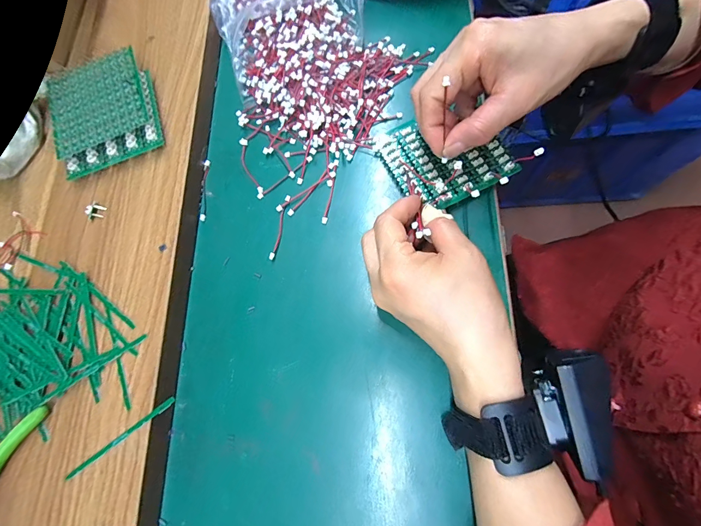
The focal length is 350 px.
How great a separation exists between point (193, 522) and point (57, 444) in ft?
0.365

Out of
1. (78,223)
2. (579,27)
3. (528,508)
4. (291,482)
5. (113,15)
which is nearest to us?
(528,508)

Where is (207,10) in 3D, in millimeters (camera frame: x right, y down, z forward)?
(-135, -240, 334)

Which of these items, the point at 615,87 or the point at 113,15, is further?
the point at 113,15

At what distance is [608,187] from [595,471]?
0.963 metres

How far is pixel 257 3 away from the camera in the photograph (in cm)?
32.9

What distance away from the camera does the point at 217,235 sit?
0.989 feet

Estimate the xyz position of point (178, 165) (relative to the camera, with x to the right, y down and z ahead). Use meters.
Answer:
(-0.143, -0.082, 0.294)

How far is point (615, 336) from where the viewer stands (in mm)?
253

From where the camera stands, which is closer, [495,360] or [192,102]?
[495,360]

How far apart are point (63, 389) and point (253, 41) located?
0.329 metres

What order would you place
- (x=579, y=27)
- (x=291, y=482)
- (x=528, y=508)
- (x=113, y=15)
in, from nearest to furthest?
(x=528, y=508)
(x=579, y=27)
(x=291, y=482)
(x=113, y=15)

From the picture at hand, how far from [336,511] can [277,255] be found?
0.627 feet

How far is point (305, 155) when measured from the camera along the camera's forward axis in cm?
30.7

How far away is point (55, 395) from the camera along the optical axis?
251 millimetres

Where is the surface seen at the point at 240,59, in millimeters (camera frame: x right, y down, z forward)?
(-104, -194, 334)

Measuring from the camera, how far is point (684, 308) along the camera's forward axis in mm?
218

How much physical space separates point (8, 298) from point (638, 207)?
126.3cm

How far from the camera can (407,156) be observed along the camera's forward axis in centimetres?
28.7

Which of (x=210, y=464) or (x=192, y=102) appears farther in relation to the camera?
(x=192, y=102)

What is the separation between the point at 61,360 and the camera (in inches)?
10.14

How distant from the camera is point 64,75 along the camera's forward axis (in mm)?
310

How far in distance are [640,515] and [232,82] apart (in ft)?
1.666
